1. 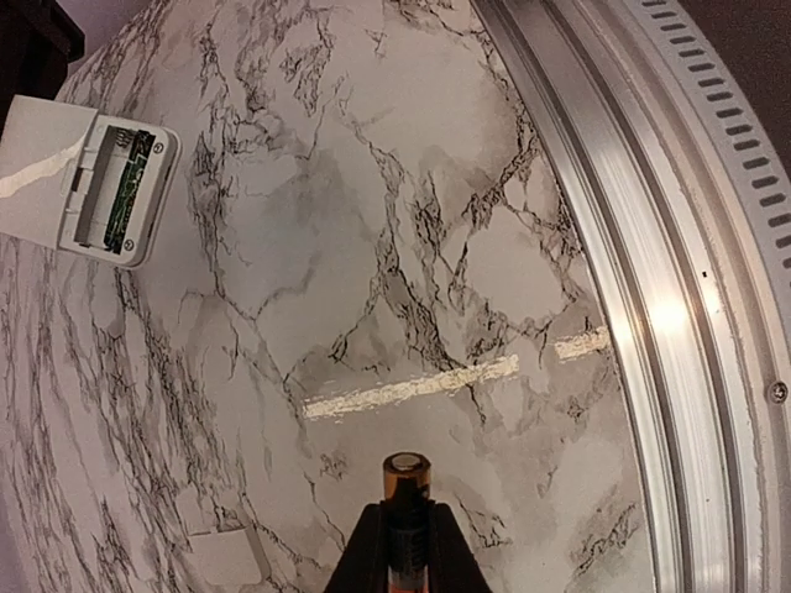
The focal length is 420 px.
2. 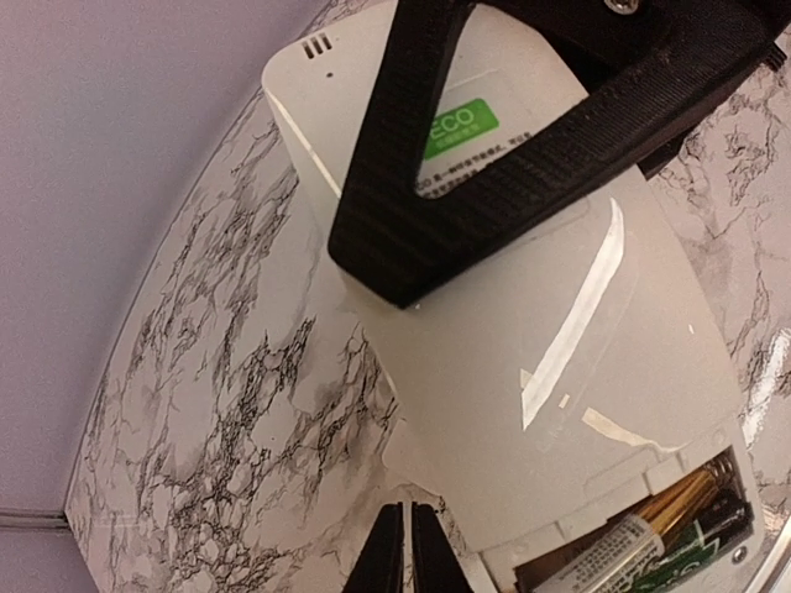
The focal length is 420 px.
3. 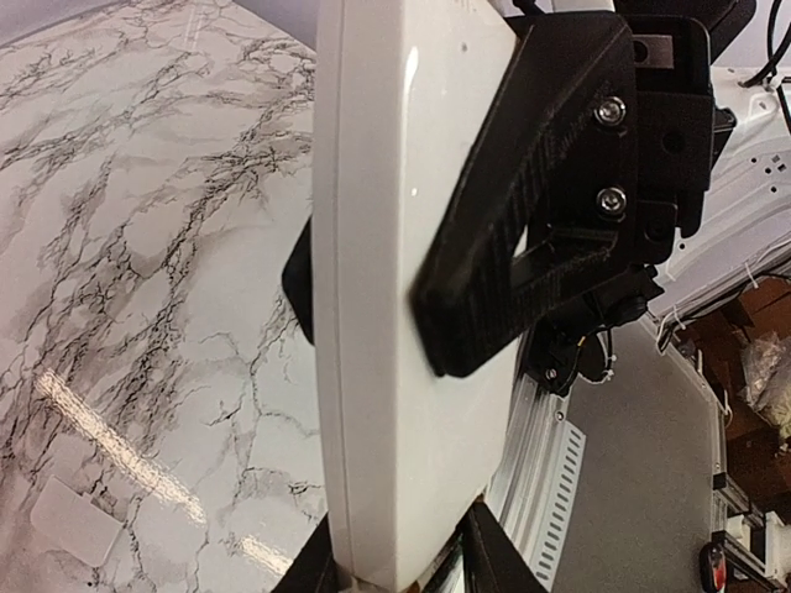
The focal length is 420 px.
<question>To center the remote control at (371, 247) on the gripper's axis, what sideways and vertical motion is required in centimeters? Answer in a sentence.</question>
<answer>Lining up the fingers on the remote control at (371, 247) means moving them 0.5 cm left and 7.3 cm up.</answer>
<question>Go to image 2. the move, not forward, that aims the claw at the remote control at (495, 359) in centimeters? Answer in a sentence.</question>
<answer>The horizontal and vertical correction to target the remote control at (495, 359) is 1.3 cm right and 5.4 cm up.</answer>
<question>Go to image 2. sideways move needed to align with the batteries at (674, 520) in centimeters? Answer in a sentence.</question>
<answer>Lining my fingers up with the batteries at (674, 520) takes a sideways move of 4.5 cm right.</answer>
